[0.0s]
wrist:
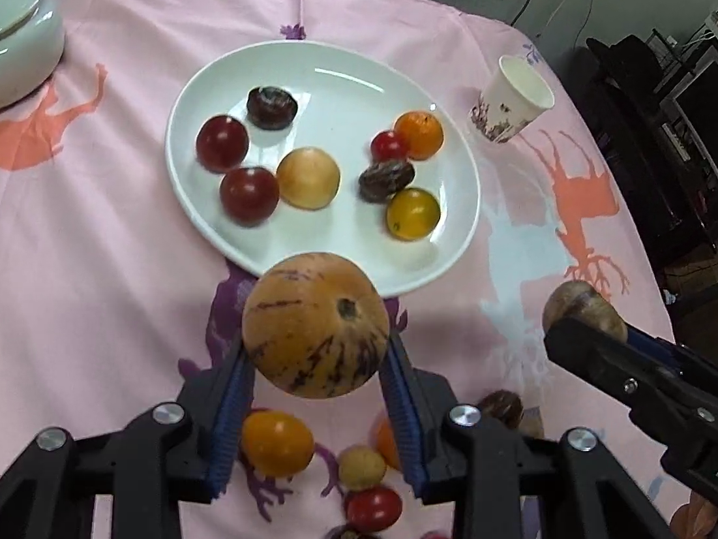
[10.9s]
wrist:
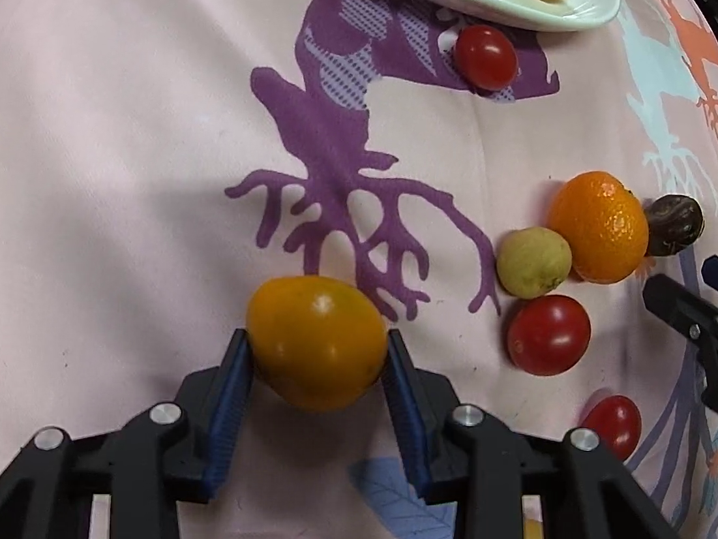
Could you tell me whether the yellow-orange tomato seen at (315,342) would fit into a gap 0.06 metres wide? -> yes
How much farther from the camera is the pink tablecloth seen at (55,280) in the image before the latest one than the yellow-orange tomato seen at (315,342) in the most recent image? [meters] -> 0.130 metres
